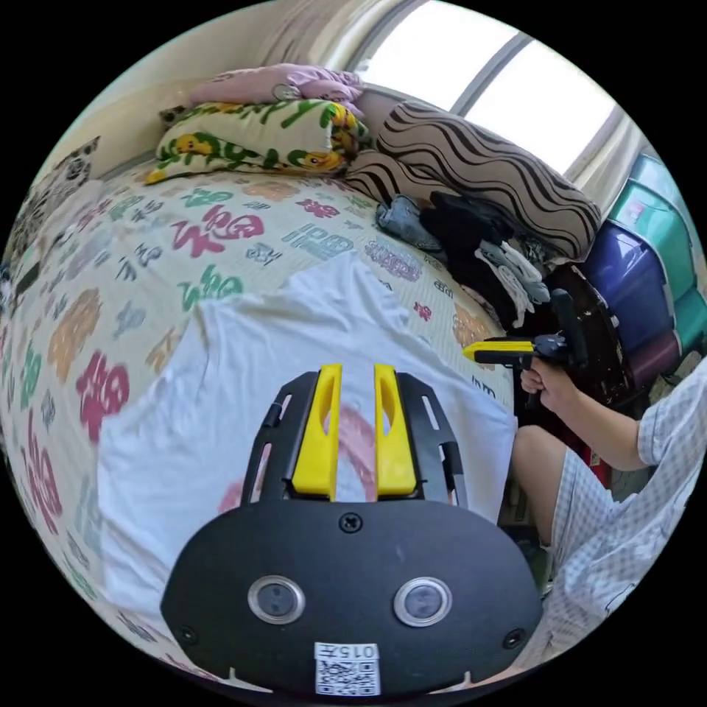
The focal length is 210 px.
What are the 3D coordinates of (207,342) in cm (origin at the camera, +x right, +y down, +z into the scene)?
(-22.6, -2.9, 26.6)

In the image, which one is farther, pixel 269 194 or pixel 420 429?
pixel 269 194

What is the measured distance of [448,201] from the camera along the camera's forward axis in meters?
0.544

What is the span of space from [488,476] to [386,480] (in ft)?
1.393

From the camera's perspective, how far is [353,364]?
13.47 inches

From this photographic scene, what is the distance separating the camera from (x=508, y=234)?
53.9 cm

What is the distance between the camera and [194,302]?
0.919 feet

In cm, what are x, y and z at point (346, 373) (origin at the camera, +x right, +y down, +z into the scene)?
(-1.6, 1.9, 33.0)

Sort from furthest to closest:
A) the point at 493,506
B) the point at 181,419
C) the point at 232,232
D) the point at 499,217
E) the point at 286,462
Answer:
the point at 499,217
the point at 232,232
the point at 493,506
the point at 181,419
the point at 286,462

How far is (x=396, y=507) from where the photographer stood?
1.95 inches

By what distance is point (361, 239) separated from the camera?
540mm

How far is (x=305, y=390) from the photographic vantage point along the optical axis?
9.8 cm

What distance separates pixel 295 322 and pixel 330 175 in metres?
0.932

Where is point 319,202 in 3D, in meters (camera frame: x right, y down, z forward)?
(-0.127, -0.553, 0.589)

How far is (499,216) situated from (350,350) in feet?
2.410

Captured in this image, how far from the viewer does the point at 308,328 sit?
34.2 centimetres

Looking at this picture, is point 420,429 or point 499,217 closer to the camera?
point 420,429

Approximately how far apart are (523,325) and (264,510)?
3.234ft

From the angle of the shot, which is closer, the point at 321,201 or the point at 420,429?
the point at 420,429

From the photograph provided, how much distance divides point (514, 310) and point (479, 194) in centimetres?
54.3

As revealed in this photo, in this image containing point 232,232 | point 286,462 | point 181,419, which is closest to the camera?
point 286,462

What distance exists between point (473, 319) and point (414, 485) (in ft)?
2.110

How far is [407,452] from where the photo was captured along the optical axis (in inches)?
2.81
